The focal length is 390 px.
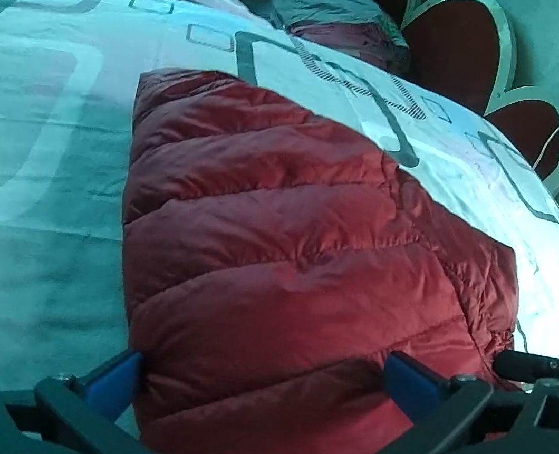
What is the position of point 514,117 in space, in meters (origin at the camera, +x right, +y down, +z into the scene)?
(0.780, -0.384, 1.112)

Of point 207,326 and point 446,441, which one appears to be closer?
point 446,441

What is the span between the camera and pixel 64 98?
0.279 meters

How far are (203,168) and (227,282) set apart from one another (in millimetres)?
69

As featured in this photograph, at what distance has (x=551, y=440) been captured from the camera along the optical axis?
0.186 ft

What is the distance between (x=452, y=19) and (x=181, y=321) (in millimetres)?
1680

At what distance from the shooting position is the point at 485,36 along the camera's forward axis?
3.971ft

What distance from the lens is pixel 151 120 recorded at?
0.773 ft

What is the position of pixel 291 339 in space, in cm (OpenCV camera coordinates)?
(0.5, 4.1, 14.0)

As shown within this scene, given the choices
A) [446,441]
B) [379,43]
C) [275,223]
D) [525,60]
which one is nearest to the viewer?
[446,441]

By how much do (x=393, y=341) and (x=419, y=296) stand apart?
0.098 ft

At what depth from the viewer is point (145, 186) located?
0.631 feet

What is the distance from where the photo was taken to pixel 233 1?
741 mm

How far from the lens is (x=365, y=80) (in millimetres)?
630

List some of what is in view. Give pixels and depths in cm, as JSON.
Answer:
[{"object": "scalloped red headboard", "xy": [460, 36], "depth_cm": 131.7}]

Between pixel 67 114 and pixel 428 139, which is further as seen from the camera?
pixel 428 139

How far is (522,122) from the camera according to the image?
3.560ft

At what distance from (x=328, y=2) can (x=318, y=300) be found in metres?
1.544
